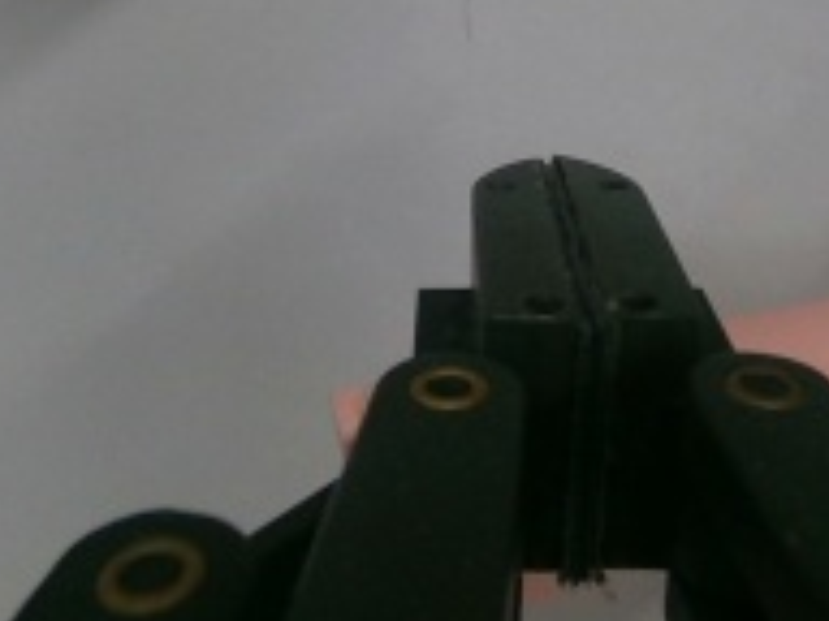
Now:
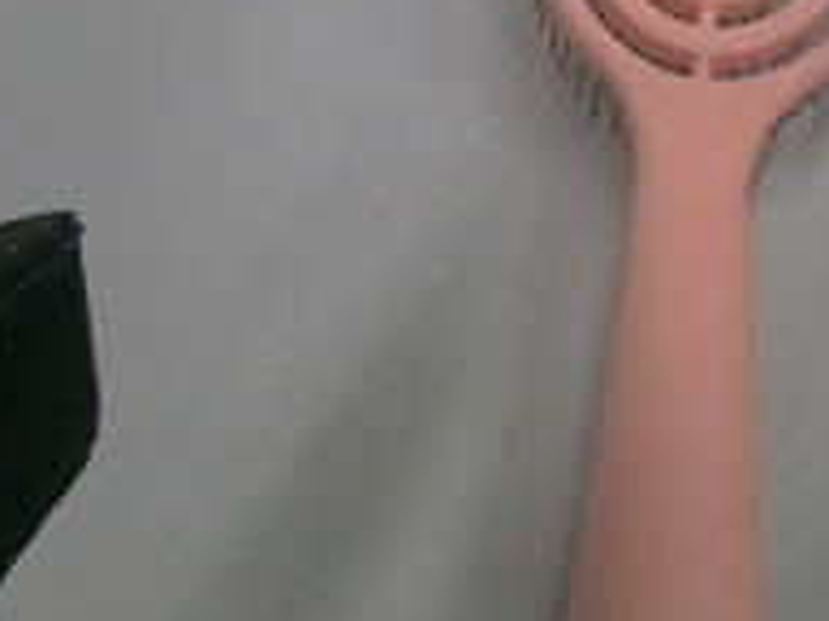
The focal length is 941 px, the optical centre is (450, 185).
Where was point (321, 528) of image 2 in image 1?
out of view
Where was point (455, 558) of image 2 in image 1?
out of view
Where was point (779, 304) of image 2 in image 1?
out of view
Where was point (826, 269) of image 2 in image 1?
out of view
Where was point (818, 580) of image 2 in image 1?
out of view
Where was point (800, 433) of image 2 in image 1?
out of view
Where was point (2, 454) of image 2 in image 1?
on the gripper
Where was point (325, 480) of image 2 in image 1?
out of view
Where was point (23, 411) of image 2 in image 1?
on the gripper
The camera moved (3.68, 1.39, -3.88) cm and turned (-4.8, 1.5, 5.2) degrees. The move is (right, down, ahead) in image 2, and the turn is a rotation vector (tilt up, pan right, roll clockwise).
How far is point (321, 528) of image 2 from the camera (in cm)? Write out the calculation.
Same point in image 1: out of view, so can't triangulate
Depth by eye: about 16.3 cm
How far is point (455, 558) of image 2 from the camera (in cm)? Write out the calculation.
Same point in image 1: out of view, so can't triangulate
Depth by eye: about 16.2 cm
